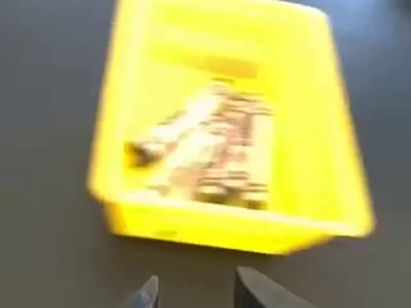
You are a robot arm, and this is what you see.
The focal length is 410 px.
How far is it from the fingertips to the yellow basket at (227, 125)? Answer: 0.16 m in a straight line.
